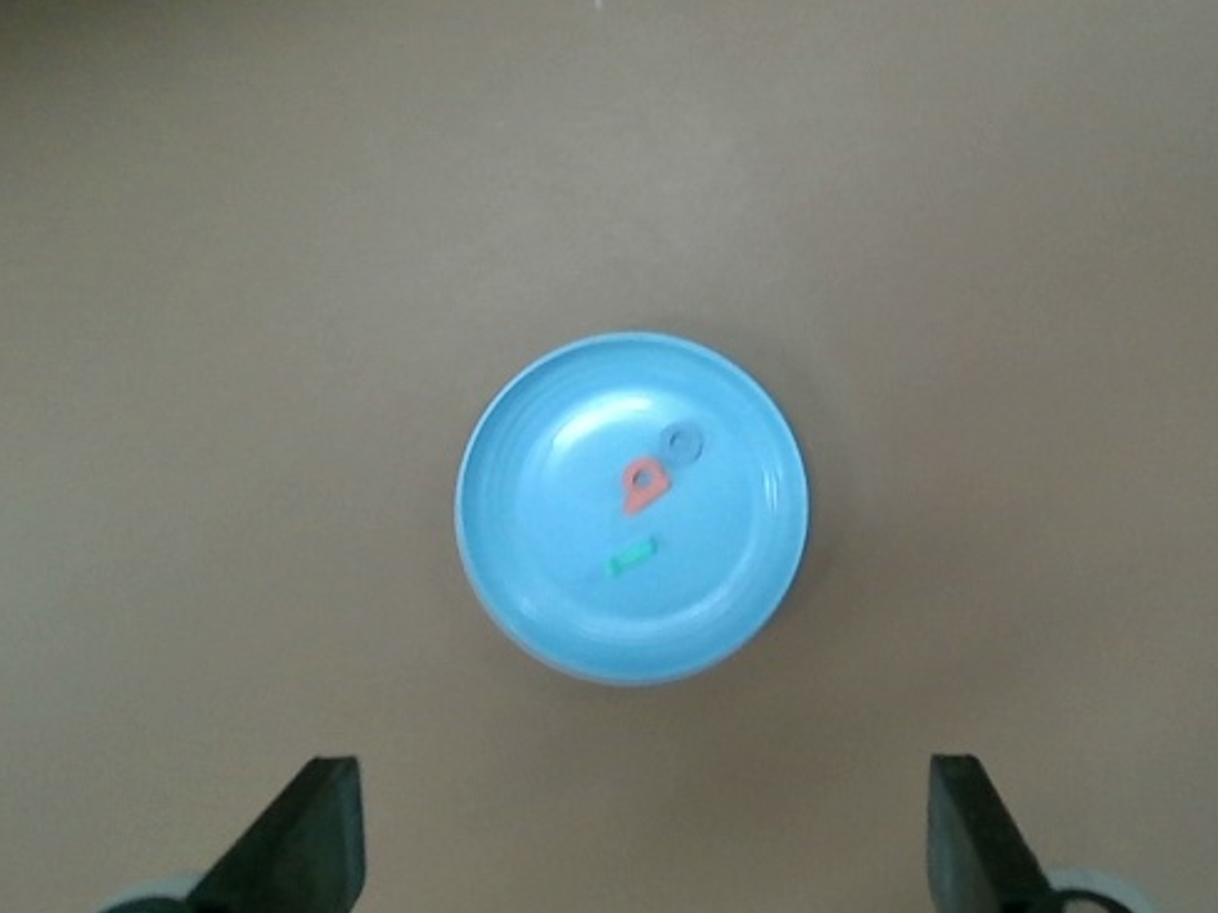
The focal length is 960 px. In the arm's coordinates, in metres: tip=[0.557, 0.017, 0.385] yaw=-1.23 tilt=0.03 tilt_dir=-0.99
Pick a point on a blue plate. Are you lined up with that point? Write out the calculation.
Blue plate: at (633, 477)
Going straight down, the gripper lands at: (674, 466)
Gap right in the picture: about -0.024 m
Gap up in the picture: about -0.007 m
Picture right, in the arm's axes = (cos(yaw), sin(yaw)) = (cos(-1.23), sin(-1.23)) = (0.334, -0.942)
Picture up, in the arm's axes = (-sin(yaw), cos(yaw)) = (0.942, 0.334)
Move = gap right * picture right + gap up * picture up = -0.024 * (0.334, -0.942) + (-0.007) * (0.942, 0.334) = (-0.015, 0.020) m
Target = tip + move = (0.557, 0.017) + (-0.015, 0.020) = (0.542, 0.037) m
Length of the move = sqrt((-0.015)^2 + 0.020^2) = 0.025 m
Lined up (within 0.02 m)? 0.025 >= 0.02, so no
